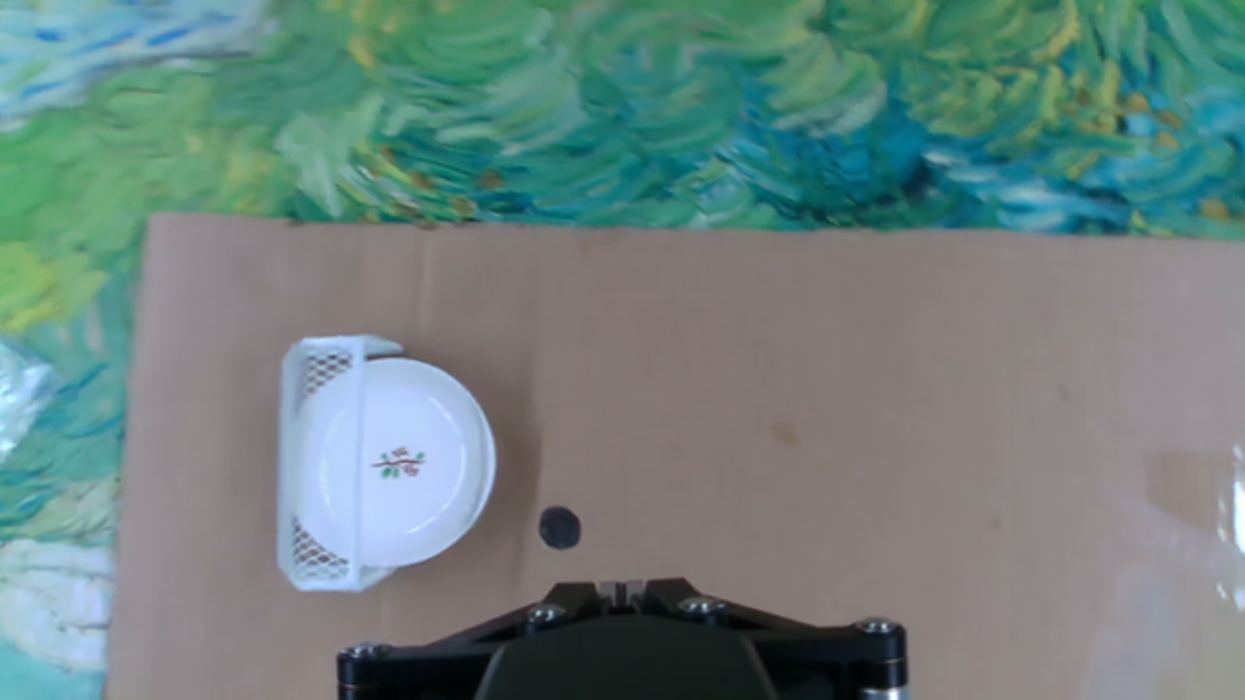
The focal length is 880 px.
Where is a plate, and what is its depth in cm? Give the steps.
Location: (421, 469)
Edge pixels: (395, 567), (399, 358)
Apparent size = √((399 − 395)² + (567 − 358)²) = 209 px
Real size ≈ 10.2 cm
Depth = focal length × real size / apparent size = 880 × 10.2 / 209 = 42.9 cm
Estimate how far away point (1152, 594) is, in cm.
42.9
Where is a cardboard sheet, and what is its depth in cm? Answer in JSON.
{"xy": [897, 426], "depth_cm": 44.4}
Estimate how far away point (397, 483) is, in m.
0.443
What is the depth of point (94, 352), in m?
0.475
